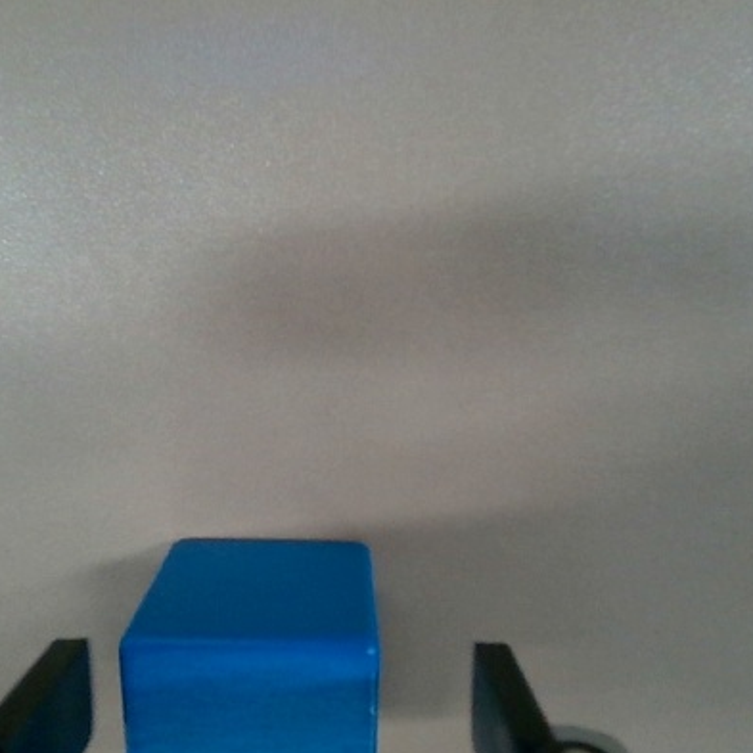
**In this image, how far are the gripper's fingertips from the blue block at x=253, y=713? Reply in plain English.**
The blue block at x=253, y=713 sits 2.3 centimetres from the gripper's fingertips.

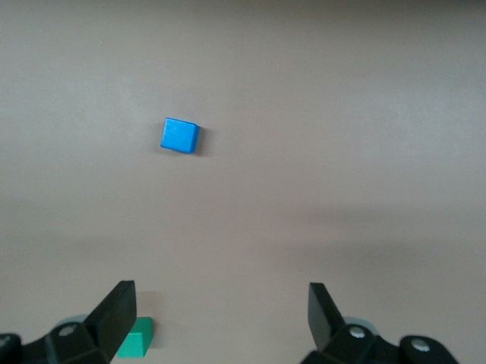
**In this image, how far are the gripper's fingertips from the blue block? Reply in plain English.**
The blue block sits 35.1 centimetres from the gripper's fingertips.

